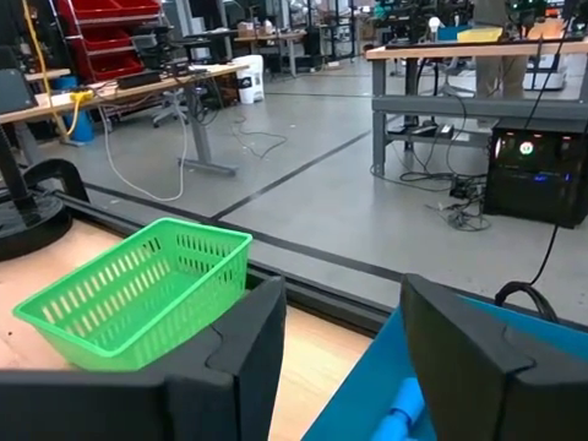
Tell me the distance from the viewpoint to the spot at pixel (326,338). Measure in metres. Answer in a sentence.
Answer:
The distance between the lens and the spot at pixel (326,338) is 0.30 m.
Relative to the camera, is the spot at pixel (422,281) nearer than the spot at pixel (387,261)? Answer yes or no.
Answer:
yes
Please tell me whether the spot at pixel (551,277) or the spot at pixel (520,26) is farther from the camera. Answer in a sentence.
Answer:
Looking at the spot at pixel (551,277) and the spot at pixel (520,26), the one further back is the spot at pixel (520,26).
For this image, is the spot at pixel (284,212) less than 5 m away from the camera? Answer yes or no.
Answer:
yes
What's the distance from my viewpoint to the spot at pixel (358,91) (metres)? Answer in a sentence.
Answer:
The distance between the camera and the spot at pixel (358,91) comes out to 5.23 m.
